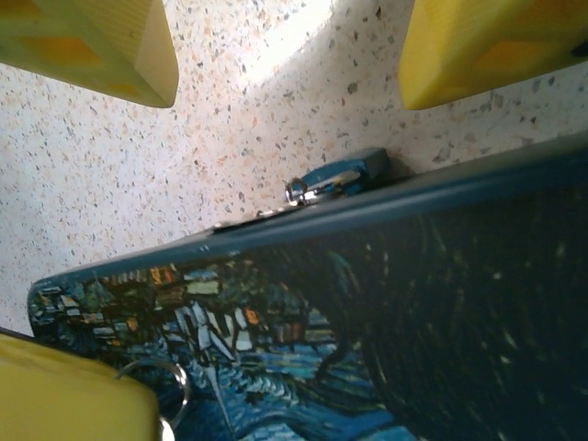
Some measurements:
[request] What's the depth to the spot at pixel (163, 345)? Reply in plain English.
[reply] The spot at pixel (163, 345) is at a depth of 73 millimeters.
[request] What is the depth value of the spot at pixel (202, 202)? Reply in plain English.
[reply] The camera depth at the spot at pixel (202, 202) is 163 millimeters.
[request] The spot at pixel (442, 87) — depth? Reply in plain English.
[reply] The spot at pixel (442, 87) appears at a camera distance of 77 millimeters.
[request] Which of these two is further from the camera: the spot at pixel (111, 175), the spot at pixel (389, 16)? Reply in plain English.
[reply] Ranking the spot at pixel (111, 175) and the spot at pixel (389, 16) by depth, the farther comes out as the spot at pixel (111, 175).
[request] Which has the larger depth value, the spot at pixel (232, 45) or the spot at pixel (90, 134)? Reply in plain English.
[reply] Seen from the camera, of the spot at pixel (232, 45) and the spot at pixel (90, 134) the further one is the spot at pixel (90, 134).
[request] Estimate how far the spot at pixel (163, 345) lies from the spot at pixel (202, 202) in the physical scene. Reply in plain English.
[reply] The Euclidean distance from the spot at pixel (202, 202) to the spot at pixel (163, 345) measures 98 millimeters.
